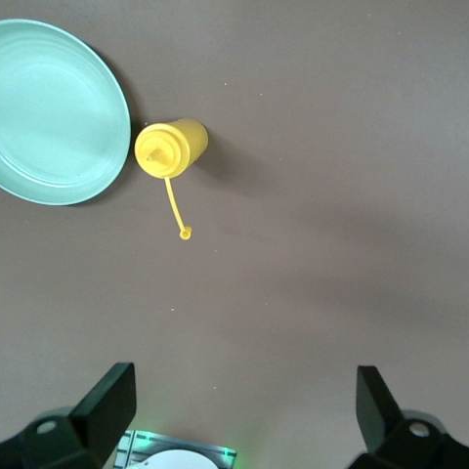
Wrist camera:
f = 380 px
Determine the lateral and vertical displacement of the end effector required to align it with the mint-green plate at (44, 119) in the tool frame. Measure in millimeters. 256 to the left, then 163 up
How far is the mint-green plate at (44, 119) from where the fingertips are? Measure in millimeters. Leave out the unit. 426
